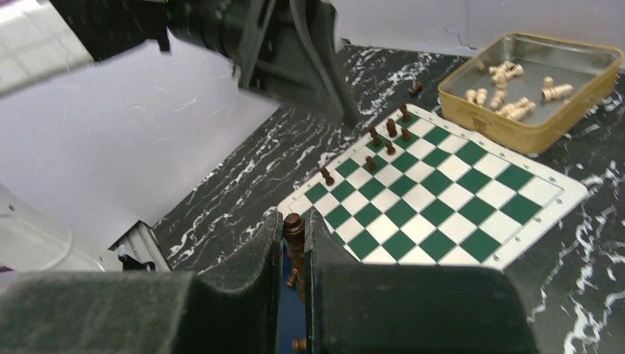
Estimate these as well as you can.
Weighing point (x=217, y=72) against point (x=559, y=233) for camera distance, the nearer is point (x=559, y=233).
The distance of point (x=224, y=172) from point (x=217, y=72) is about 23.6 cm.
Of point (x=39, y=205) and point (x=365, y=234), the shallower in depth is point (x=365, y=234).
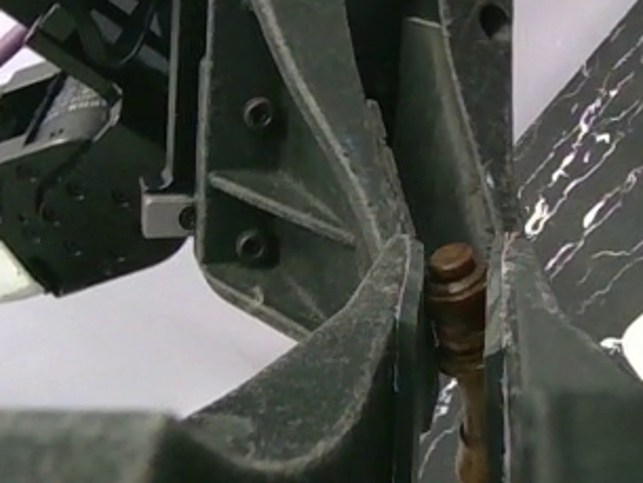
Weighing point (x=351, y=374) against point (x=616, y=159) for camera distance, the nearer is point (x=351, y=374).
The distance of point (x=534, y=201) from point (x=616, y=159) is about 7.9 cm.
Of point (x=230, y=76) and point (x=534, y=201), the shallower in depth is point (x=230, y=76).
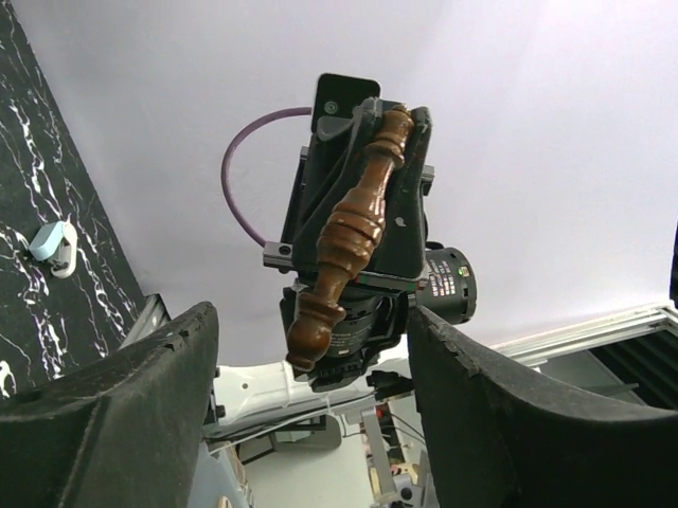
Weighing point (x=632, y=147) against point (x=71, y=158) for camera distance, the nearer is point (x=71, y=158).
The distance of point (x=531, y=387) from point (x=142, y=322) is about 74.3 cm.
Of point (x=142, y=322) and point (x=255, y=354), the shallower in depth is point (x=142, y=322).
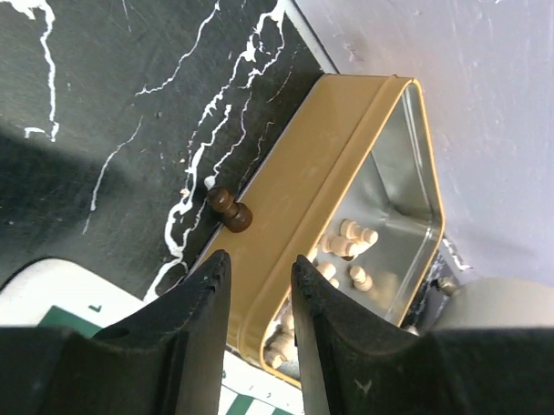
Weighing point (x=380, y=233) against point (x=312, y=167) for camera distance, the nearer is point (x=312, y=167).
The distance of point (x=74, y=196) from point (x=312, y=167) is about 11.6 cm.
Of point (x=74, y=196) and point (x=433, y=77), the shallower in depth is point (x=74, y=196).
